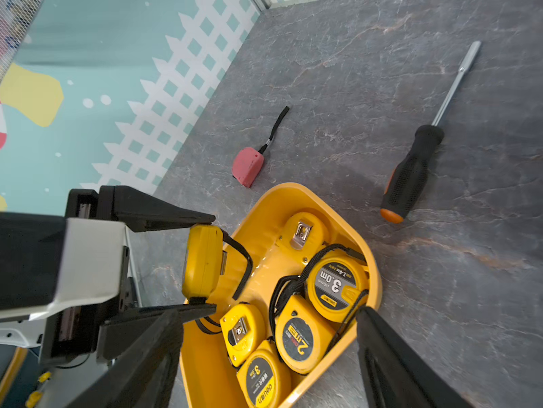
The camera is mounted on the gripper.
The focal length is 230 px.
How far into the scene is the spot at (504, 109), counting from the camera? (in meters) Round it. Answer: 0.22
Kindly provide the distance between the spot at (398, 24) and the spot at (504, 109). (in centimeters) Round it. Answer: 19
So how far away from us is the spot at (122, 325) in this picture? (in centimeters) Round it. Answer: 15
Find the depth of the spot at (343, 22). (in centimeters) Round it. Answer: 39
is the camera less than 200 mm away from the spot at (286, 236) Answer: No
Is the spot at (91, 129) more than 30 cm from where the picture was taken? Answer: Yes
